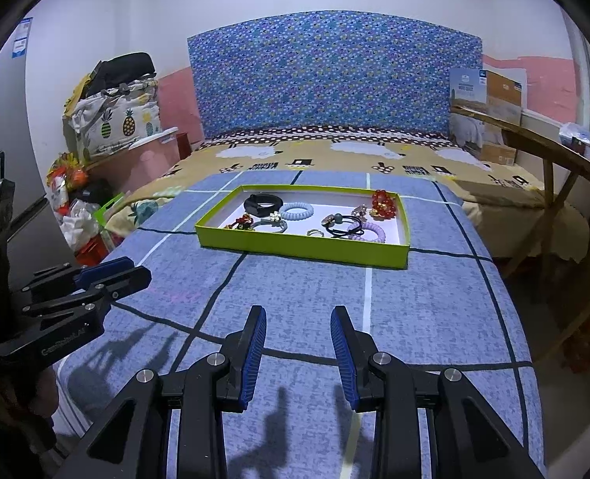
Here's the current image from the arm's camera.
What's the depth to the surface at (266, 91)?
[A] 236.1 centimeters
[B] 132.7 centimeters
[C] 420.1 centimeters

[B]

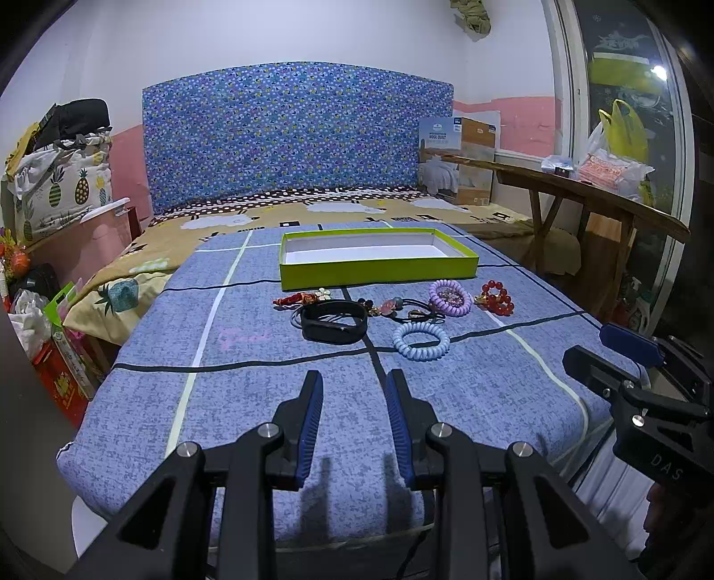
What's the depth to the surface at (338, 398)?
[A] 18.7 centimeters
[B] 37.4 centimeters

[A]

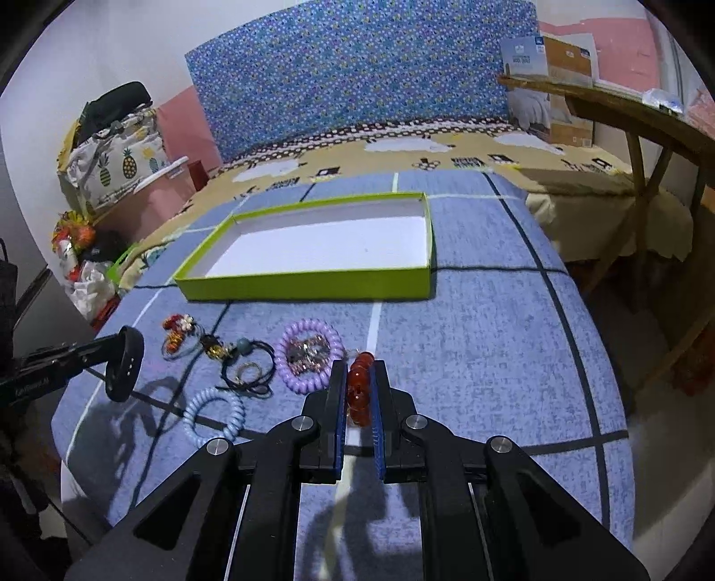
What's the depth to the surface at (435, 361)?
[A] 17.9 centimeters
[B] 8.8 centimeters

[A]

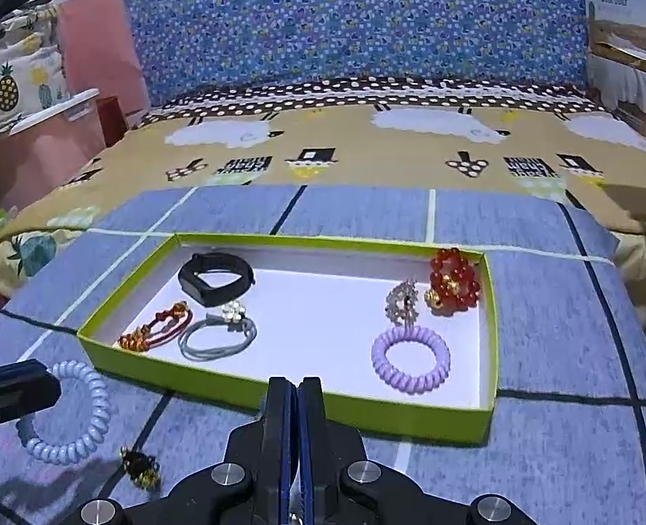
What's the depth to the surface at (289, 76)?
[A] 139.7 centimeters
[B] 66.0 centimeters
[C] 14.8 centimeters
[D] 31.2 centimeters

[A]

